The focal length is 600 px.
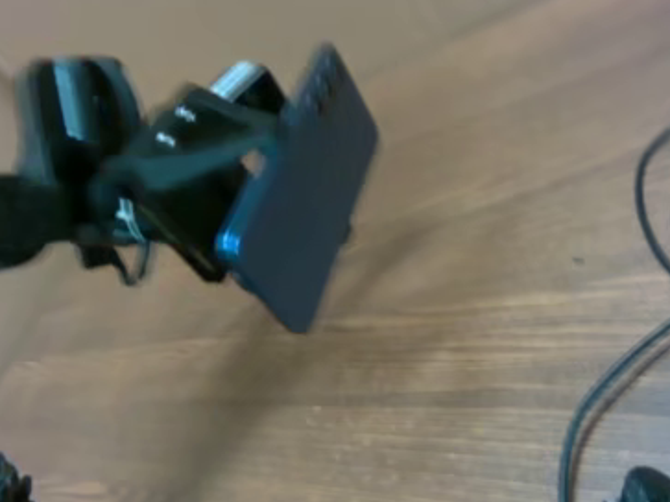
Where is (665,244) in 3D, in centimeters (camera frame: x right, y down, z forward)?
(20.3, -0.4, 36.8)

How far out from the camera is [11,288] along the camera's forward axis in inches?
39.04

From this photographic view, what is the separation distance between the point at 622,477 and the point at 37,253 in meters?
0.35

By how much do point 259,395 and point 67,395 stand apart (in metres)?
0.35

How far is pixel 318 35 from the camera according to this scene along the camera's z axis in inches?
29.90

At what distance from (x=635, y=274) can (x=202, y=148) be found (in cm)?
26.9

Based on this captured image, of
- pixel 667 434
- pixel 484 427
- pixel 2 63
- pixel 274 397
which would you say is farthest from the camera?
pixel 2 63

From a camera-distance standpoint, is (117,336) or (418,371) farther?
(117,336)

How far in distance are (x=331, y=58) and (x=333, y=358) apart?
0.803 ft

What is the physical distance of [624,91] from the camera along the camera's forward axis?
0.47 meters

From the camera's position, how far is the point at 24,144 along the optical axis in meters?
0.38

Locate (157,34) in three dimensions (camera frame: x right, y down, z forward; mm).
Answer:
(-244, -298, 833)

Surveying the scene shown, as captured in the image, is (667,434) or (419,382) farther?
(419,382)

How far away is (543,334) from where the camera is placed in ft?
1.25

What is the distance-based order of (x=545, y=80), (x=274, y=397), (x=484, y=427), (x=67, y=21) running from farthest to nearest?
(x=67, y=21)
(x=545, y=80)
(x=274, y=397)
(x=484, y=427)

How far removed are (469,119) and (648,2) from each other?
174 mm

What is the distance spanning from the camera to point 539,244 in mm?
430

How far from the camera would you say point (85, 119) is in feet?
1.28

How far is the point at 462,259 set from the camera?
467 millimetres

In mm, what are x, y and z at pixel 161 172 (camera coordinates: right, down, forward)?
(-90, -41, 314)

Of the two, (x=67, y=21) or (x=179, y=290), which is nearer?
(x=179, y=290)

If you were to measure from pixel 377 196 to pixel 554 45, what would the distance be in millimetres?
215

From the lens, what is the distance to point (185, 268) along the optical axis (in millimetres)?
750
